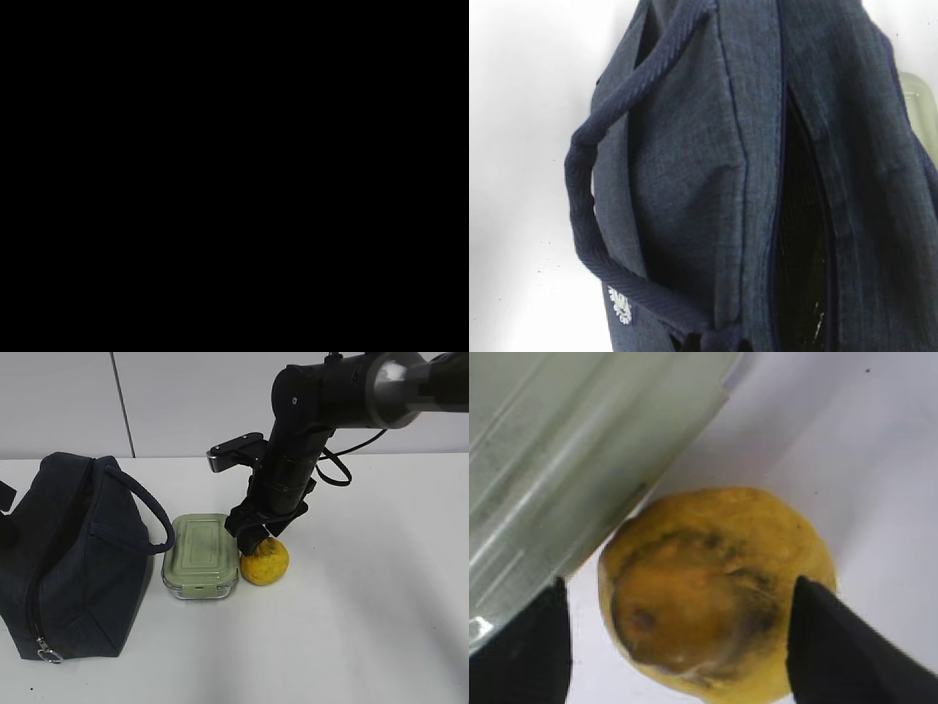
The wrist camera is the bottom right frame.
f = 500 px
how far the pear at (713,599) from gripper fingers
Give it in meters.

0.009 meters.

